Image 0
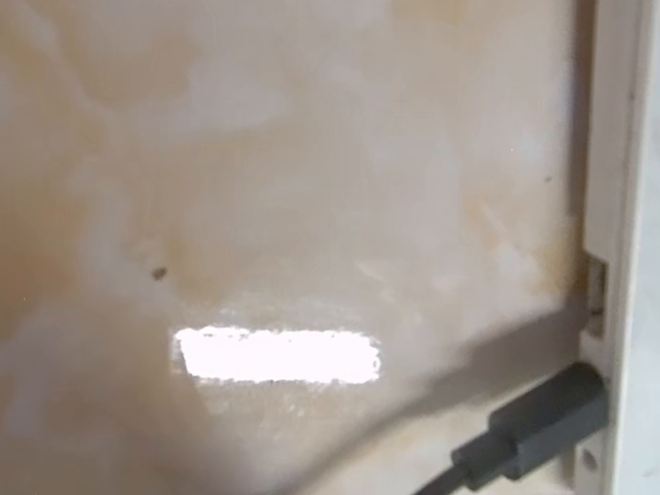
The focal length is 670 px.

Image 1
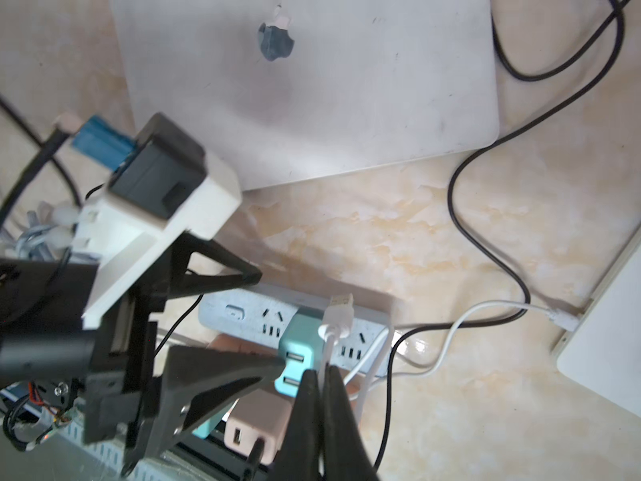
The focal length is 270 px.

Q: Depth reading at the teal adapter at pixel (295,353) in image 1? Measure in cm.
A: 18.6 centimeters
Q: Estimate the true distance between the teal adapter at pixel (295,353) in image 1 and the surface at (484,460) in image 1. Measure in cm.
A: 20.1 centimeters
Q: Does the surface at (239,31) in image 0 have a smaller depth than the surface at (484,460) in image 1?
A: Yes
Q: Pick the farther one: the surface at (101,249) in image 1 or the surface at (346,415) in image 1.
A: The surface at (101,249) in image 1
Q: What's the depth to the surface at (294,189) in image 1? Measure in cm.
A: 24.2 centimeters
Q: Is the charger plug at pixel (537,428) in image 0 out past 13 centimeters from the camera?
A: No
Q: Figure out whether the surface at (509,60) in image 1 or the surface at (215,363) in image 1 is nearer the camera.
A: The surface at (215,363) in image 1
